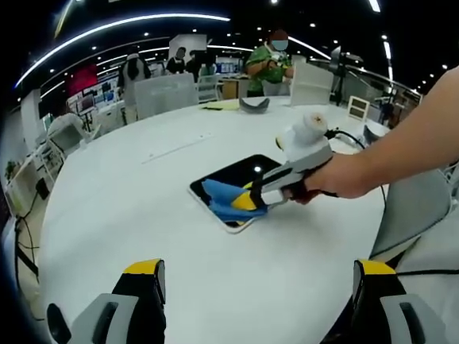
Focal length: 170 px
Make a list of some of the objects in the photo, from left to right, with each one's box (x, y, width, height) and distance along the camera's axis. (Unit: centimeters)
1. white chair: [135, 73, 64, 47], 84.1 cm
2. black tablet: [190, 155, 91, 73], 40.6 cm
3. white chair: [197, 75, 21, 28], 263.0 cm
4. yellow paper: [202, 99, 37, 11], 101.0 cm
5. gray curved object: [239, 98, 31, 16], 85.4 cm
6. white chair: [291, 61, 43, 45], 115.5 cm
7. black tripod: [330, 47, 17, 59], 164.5 cm
8. white chair: [348, 96, 22, 25], 116.4 cm

